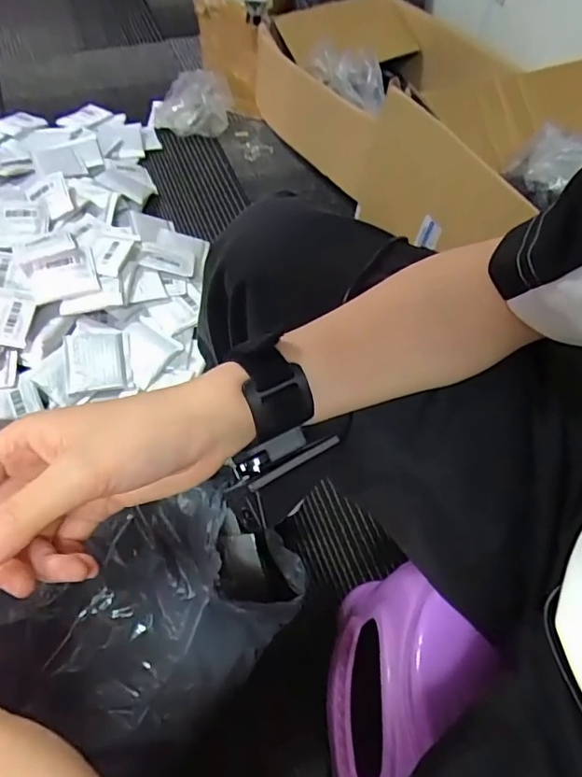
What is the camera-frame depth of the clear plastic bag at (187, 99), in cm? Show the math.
Edges: (152, 110), (230, 110)
Physical span across the line of sight ≈ 19.9 cm
Apparent span = 230 - 152 = 78 px
Focal length ≈ 530 px
Depth = focal length · physical span / apparent span = 530 · 19.9 / 78 = 135.2 cm
